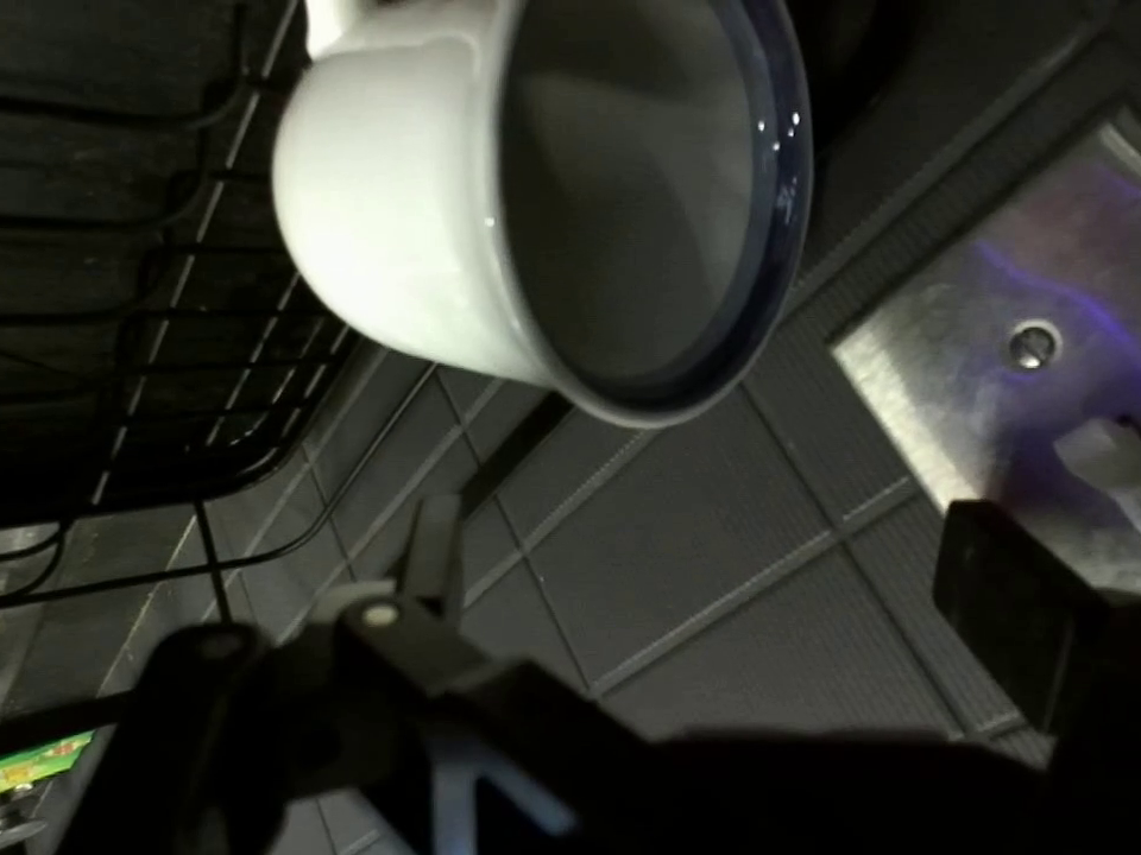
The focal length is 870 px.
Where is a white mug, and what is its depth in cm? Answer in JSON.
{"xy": [408, 208], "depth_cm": 14.8}
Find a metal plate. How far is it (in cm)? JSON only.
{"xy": [1123, 272], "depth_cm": 14.8}
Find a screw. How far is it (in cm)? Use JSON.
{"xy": [1033, 346], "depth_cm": 15.9}
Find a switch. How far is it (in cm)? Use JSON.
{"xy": [1138, 488], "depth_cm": 14.6}
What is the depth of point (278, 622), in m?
0.414
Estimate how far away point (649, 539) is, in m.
0.237
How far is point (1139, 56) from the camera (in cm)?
14.6
